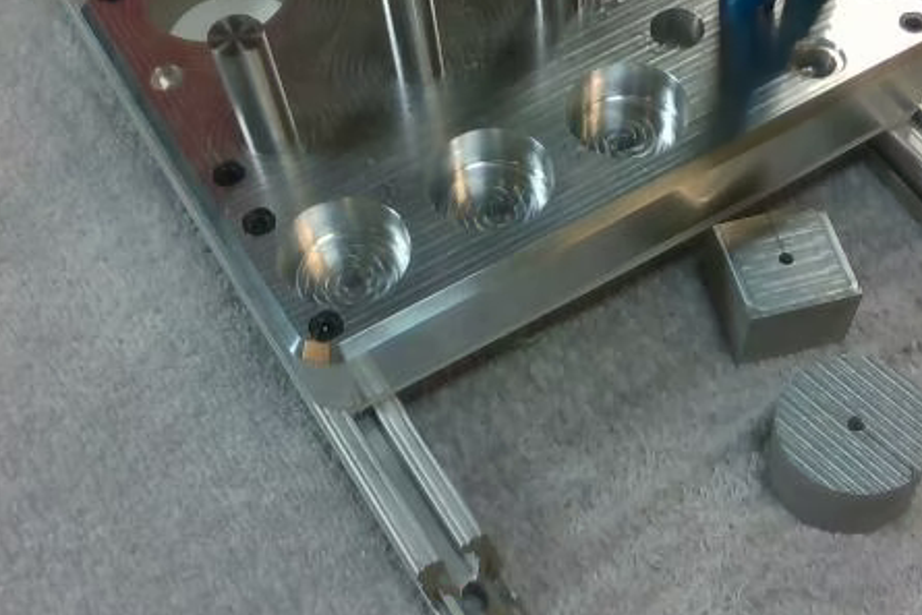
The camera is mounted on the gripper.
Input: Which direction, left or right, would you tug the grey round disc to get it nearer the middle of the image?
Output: left
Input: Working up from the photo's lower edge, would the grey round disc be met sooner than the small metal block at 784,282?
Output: yes
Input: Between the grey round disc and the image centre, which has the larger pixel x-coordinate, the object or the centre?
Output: the object
